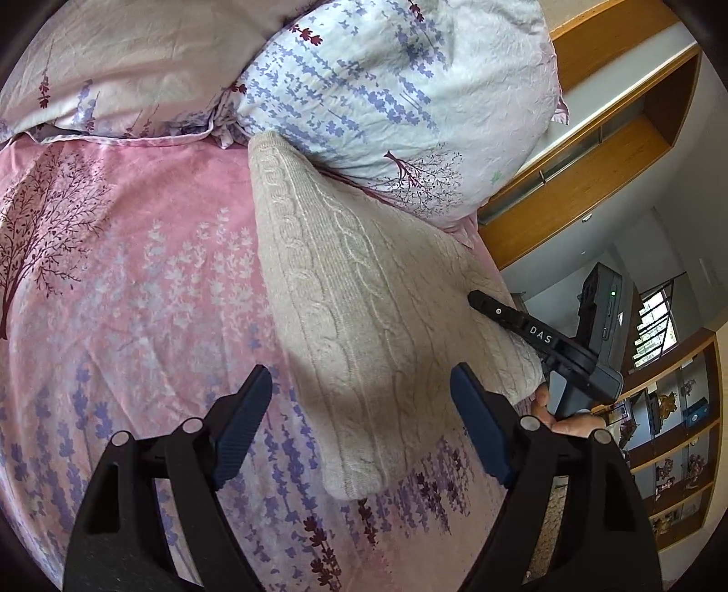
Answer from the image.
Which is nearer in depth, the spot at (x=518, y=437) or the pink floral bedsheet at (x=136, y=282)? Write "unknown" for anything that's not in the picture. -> The spot at (x=518, y=437)
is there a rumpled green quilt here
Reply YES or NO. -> NO
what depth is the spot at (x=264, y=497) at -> Roughly 106mm
